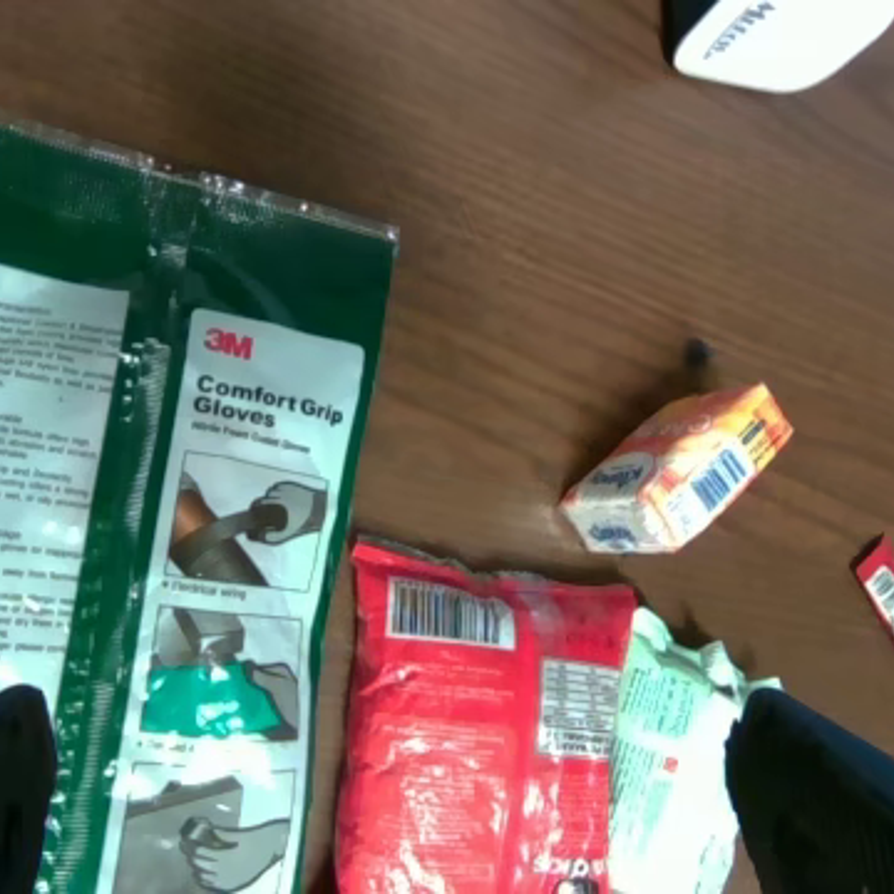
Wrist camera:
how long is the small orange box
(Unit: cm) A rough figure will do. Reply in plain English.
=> Based on the photo, the length of the small orange box is estimated at 9 centimeters.
